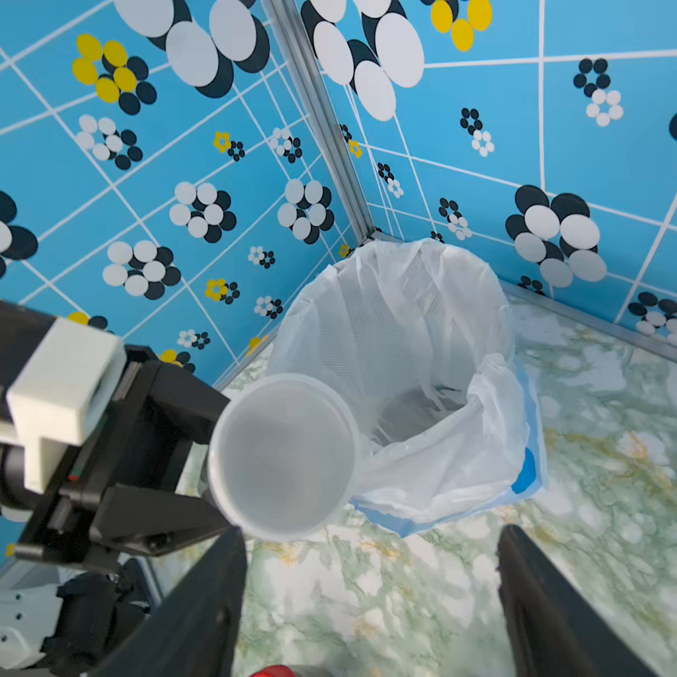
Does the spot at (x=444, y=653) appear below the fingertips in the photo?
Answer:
yes
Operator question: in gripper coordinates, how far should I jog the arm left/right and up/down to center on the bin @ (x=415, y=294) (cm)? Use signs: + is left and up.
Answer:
(-5.9, -7.4)
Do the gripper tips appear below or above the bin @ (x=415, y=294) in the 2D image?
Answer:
below
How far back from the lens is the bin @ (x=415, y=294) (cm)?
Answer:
44.2
